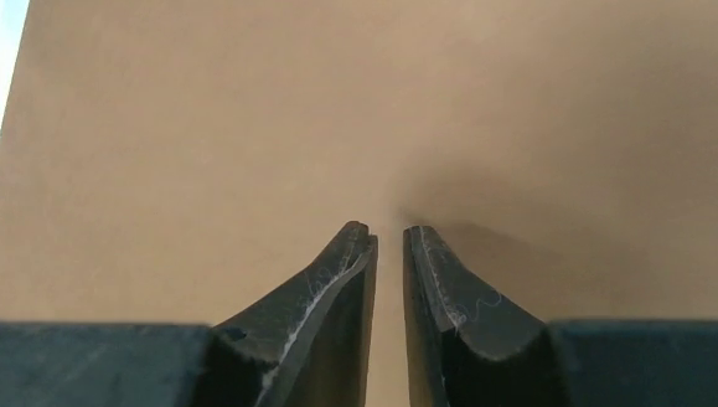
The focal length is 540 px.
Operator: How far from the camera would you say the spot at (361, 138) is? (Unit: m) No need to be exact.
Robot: Roughly 0.17 m from the viewpoint.
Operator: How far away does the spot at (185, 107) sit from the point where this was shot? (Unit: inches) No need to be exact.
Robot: 8 in, roughly.
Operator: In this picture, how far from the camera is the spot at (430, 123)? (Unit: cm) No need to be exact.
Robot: Depth: 16 cm.
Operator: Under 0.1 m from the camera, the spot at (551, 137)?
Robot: no
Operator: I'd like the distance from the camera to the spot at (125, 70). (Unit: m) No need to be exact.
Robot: It's roughly 0.20 m from the lens.
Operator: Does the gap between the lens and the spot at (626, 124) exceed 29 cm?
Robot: no
